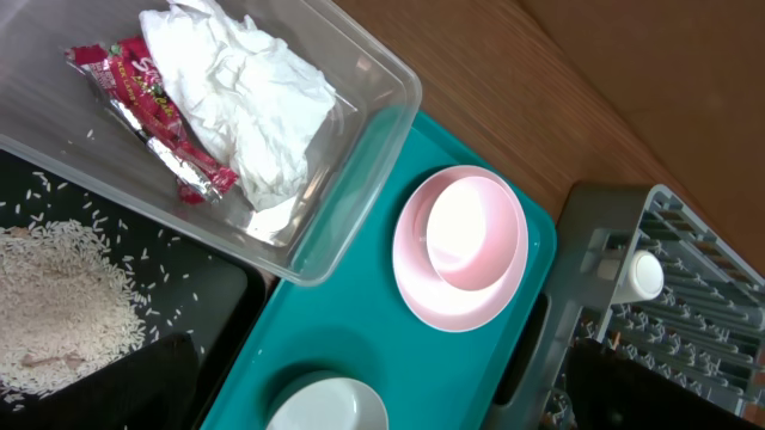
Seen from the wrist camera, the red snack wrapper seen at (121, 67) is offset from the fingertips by 19 centimetres to the left.
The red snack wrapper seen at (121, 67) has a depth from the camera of 27 centimetres.
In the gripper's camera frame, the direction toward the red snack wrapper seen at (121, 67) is up.
